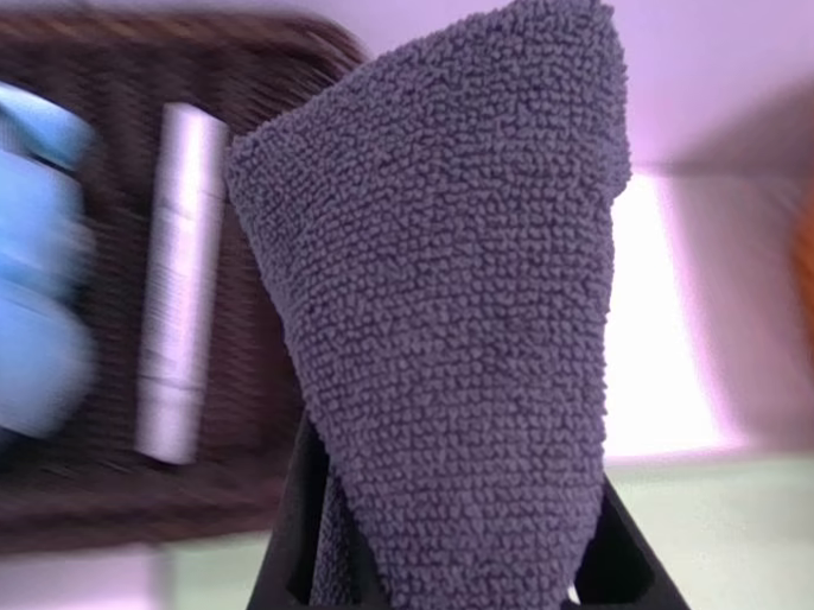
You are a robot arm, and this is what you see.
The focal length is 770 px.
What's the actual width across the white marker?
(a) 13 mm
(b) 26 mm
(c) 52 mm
(b)
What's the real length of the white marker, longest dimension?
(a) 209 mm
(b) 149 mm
(b)
